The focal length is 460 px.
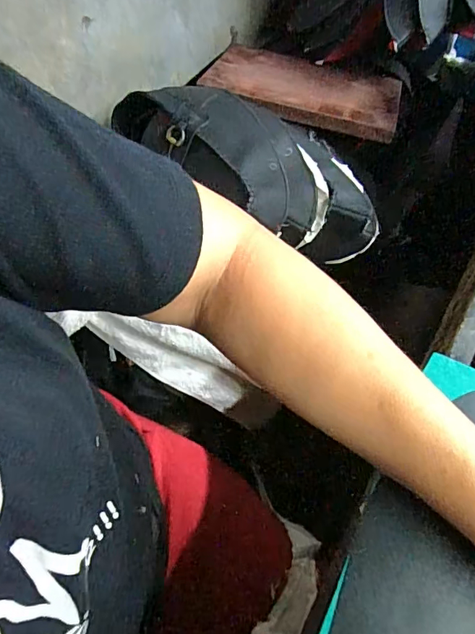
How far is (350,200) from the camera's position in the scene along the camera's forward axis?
1.589ft

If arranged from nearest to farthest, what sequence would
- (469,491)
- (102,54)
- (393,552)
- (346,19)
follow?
(469,491), (393,552), (102,54), (346,19)

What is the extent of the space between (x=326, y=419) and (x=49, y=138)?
0.196 meters

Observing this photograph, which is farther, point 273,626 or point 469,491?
point 273,626

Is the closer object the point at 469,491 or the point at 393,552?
the point at 469,491

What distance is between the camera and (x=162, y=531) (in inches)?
16.52

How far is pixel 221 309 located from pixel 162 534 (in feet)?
0.831

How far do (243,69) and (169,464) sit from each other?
1.853ft

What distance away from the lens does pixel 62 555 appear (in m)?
0.231

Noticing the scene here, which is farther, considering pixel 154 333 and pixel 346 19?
pixel 346 19

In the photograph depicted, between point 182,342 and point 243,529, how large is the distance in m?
0.213

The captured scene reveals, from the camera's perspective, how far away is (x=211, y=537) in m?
0.494

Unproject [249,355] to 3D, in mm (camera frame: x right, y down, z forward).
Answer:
(7, 22, 271)

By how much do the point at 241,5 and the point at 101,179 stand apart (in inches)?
27.31

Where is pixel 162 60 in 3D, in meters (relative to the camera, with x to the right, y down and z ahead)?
(-0.111, -0.381, 0.655)

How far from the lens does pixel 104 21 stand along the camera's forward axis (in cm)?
51.1

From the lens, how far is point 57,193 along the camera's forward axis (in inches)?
6.95

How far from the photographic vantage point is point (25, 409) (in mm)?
198

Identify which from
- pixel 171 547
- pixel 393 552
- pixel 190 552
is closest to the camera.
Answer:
pixel 393 552

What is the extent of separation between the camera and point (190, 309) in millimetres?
274

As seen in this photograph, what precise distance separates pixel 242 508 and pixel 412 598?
11.17 inches

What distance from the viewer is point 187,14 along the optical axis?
2.063 feet

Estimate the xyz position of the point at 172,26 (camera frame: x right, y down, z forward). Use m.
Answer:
(-0.092, -0.412, 0.621)
